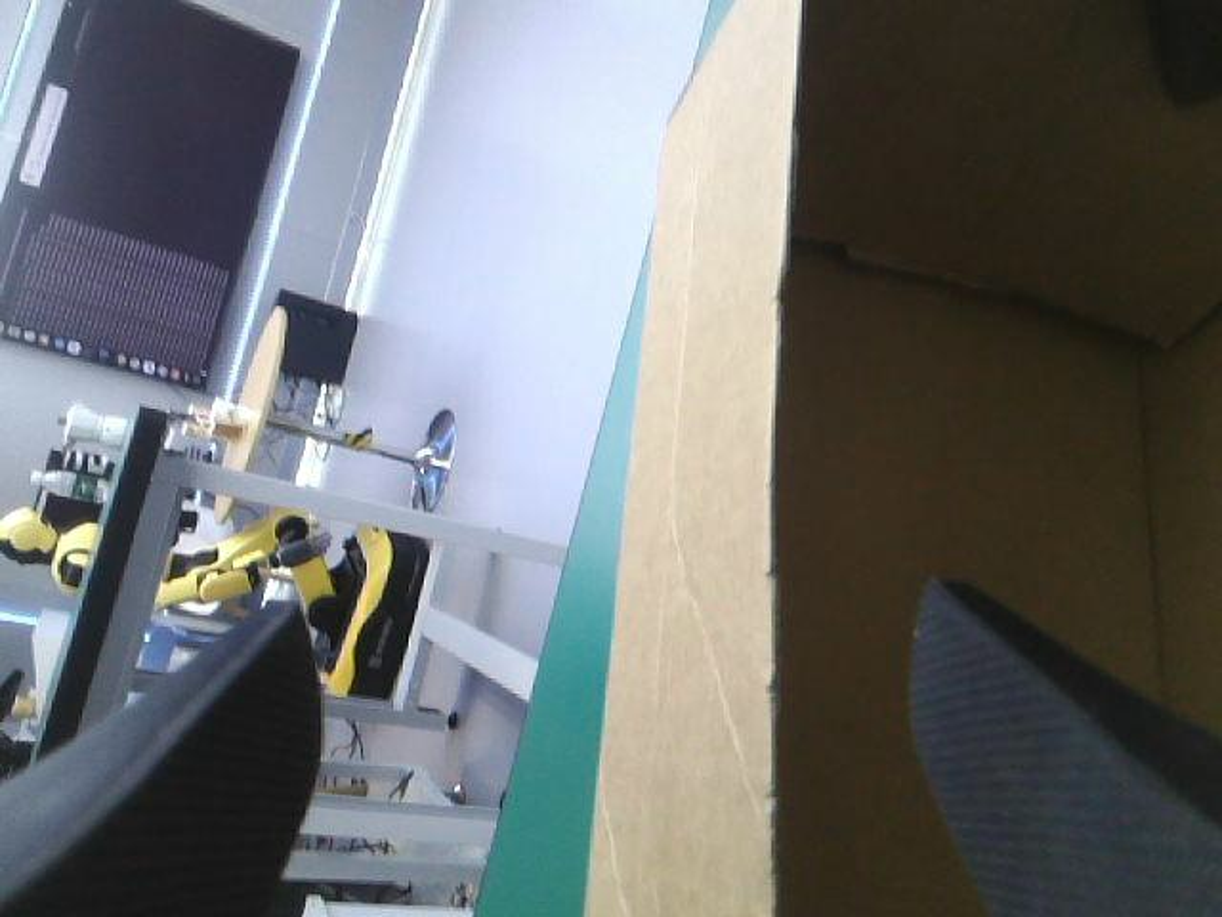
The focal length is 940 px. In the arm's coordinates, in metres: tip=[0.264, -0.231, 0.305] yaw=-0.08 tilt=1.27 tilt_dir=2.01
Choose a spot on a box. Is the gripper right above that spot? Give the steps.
Box: pixel (930, 358)
Going straight down, the gripper lands: right of the picture
Offset right in the picture ≈ -0.043 m
Offset up in the picture ≈ 0.137 m
Picture right, in the arm's axes = (cos(yaw), sin(yaw)) = (cos(-0.08), sin(-0.08)) = (0.997, -0.080)
Picture up, in the arm's axes = (-sin(yaw), cos(yaw)) = (0.080, 0.997)
Move = offset right * picture right + offset up * picture up = -0.043 * (0.997, -0.080) + 0.137 * (0.080, 0.997) = (-0.032, 0.140) m
New position = tip + move = (0.264, -0.231) + (-0.032, 0.140) = (0.232, -0.091) m
Distance to move = sqrt((-0.032)^2 + 0.140^2) = 0.144 m
Lined up (within 0.02 m)? 0.144 >= 0.02, so no
